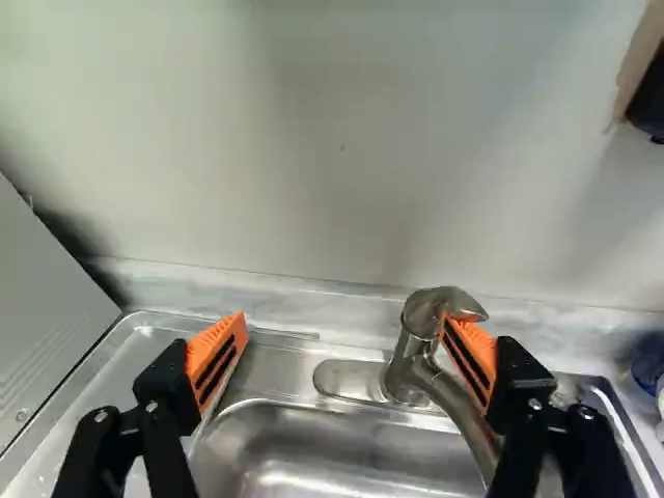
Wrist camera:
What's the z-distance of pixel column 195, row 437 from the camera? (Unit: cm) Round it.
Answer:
About 30 centimeters.
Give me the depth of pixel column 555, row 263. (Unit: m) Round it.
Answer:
About 0.31 meters.
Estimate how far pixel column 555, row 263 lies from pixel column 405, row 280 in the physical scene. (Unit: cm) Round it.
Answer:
About 19 centimeters.
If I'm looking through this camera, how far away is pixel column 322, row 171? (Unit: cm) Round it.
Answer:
About 28 centimeters.
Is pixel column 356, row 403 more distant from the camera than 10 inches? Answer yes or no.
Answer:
Yes.
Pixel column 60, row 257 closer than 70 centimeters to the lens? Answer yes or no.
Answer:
Yes.
